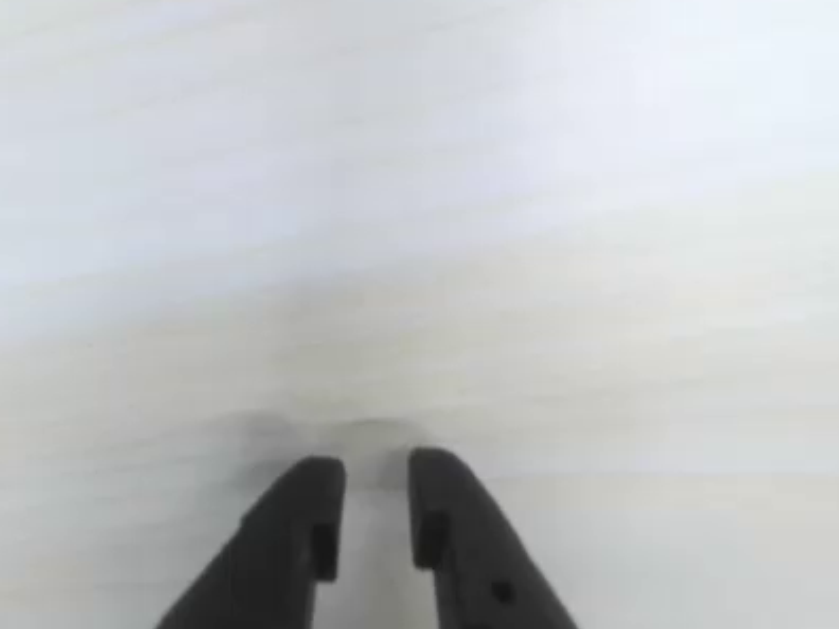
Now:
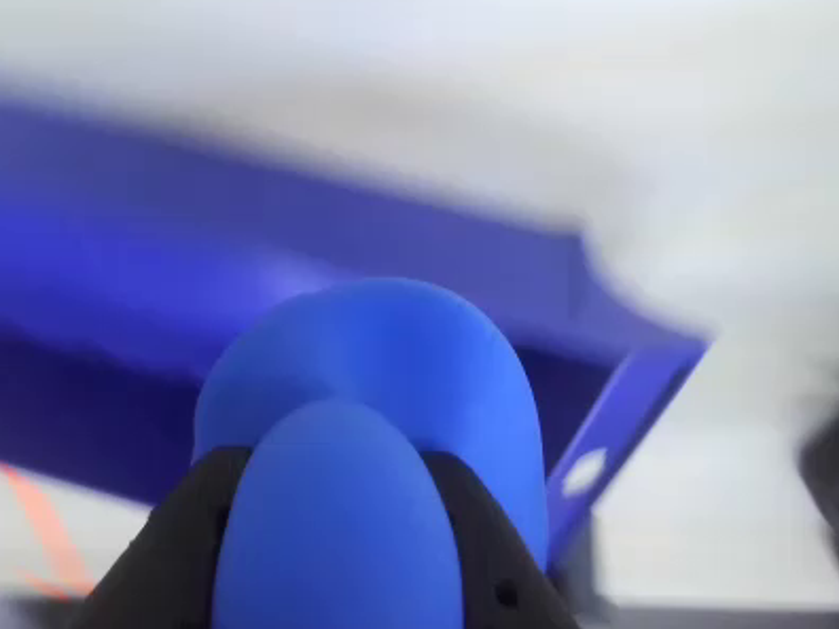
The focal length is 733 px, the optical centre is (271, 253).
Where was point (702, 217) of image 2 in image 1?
[33, 599]
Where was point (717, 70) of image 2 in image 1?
out of view
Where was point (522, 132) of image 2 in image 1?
out of view
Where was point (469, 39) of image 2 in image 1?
out of view
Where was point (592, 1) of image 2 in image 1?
out of view
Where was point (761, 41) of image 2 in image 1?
[37, 329]
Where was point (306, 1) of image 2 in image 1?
out of view
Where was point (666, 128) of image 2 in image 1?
out of view
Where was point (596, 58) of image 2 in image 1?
out of view
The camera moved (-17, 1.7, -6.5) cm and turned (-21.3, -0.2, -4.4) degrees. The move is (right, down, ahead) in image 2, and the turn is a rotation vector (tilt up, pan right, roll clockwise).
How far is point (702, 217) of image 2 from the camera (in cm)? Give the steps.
Same point in image 1: (33, 599)
Lens distortion: small
Corrected for the turn = (33, 599) rotated by (21.3, 0.2, 4.4) degrees = (43, 287)
Parallax in x = 43 - 702 = -659 px
Pixels from centre = 43 - 271 = -228 px
Depth = (focal length * move right - pixels from centre * move ahead) / parallax = (733 * (-17) - (-228) * (-6.5)) / (-659) = (-12461 - 1482) / (-659) = -13943 / (-659) = 21.2 cm
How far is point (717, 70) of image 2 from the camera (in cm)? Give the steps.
Same point in image 1: out of view, so can't triangulate
Estimated depth ~ 19.8 cm
